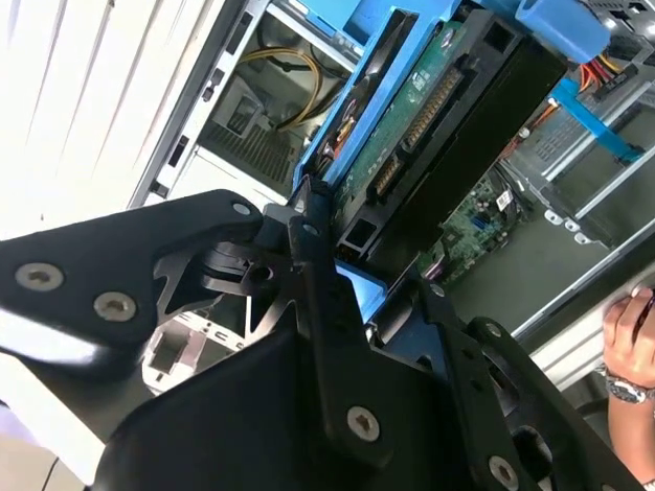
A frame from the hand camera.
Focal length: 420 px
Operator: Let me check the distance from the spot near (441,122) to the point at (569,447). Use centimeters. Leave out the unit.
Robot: 8
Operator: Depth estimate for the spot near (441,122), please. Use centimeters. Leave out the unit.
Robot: 11
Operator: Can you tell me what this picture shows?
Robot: A black gripper reaches into an open computer case with blue plastic parts, a green circuit board and cables, while a person's hand with a wristwatch rests at the right edge.
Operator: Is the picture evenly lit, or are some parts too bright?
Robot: It isn't evenly lit, as the upper left is very bright and washed out while the black gripper is dark.
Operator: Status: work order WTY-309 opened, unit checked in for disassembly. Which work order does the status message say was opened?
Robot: The work order that was opened is WTY-309.
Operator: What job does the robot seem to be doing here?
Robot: It seems to be handling a drive-like part with a connector inside an open computer case.
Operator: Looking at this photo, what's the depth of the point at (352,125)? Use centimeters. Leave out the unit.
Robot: 17
